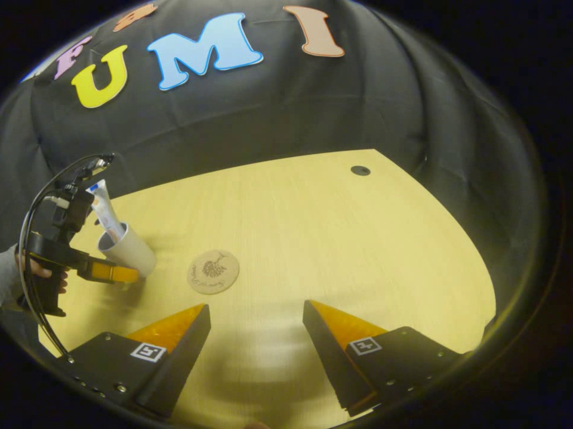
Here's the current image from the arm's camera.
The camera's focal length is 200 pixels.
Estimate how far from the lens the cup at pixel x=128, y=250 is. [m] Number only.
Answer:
0.226
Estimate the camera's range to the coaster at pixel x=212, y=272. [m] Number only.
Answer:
0.283
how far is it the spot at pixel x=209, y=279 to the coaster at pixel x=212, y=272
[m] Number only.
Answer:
0.015
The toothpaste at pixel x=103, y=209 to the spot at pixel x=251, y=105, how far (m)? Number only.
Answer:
0.523
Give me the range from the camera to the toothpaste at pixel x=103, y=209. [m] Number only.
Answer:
0.206
